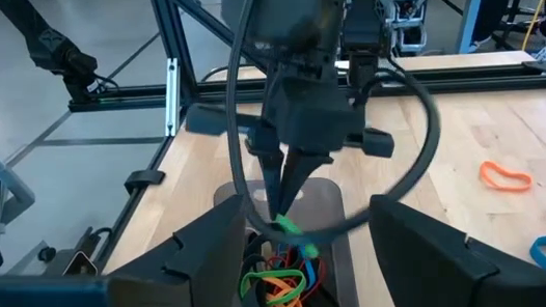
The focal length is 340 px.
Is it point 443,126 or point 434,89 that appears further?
point 434,89

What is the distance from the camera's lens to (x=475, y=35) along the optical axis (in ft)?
7.987

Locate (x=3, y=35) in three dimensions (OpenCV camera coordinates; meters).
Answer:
(-3.494, -1.530, 4.286)

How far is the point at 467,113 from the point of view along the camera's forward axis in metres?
0.583

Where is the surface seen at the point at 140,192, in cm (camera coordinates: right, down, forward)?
(-20.1, 5.9, 50.8)

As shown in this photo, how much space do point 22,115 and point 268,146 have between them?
3030mm

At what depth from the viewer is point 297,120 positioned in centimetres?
23.1

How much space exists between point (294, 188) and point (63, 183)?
1.969 metres

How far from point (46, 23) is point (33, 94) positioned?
2.773 meters

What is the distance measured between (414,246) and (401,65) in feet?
2.405

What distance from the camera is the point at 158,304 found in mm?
46

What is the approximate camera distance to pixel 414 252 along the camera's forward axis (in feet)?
0.255

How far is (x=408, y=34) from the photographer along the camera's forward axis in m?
2.133

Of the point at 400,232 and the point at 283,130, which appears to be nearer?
the point at 400,232

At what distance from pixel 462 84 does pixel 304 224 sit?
1.478 ft

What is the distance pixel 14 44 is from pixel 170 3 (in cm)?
466.0

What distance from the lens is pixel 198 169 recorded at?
53.8 cm

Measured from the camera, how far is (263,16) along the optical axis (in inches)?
7.86

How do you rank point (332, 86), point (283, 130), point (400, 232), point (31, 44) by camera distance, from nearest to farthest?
1. point (400, 232)
2. point (283, 130)
3. point (332, 86)
4. point (31, 44)

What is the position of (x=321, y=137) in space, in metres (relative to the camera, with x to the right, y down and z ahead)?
(0.034, -0.011, 0.237)

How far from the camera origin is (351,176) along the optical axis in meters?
0.489

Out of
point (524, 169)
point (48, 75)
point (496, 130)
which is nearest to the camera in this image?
point (524, 169)

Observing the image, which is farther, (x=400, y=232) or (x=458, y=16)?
(x=458, y=16)
